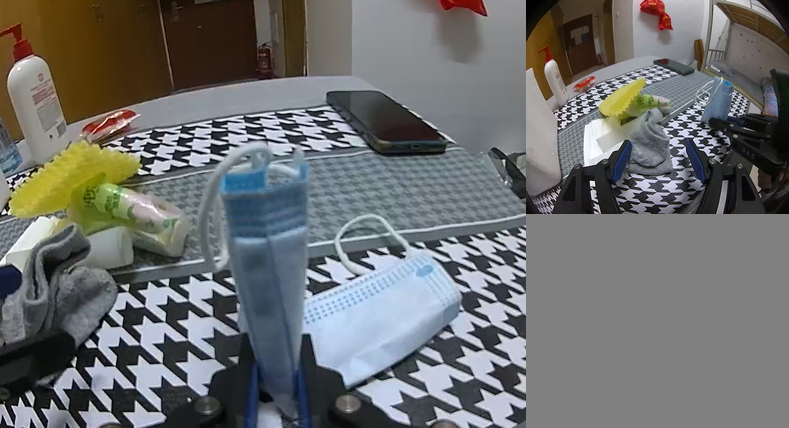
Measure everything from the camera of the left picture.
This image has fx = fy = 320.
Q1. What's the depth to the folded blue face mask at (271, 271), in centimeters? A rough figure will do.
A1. 8 cm.

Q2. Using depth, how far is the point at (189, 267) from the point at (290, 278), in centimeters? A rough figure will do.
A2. 10 cm.

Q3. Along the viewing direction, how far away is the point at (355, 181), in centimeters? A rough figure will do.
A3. 23 cm.

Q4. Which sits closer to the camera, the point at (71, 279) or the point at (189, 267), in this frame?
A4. The point at (71, 279).

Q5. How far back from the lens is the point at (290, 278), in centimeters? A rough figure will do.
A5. 8 cm.

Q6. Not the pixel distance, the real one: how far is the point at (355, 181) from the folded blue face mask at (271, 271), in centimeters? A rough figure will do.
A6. 17 cm.

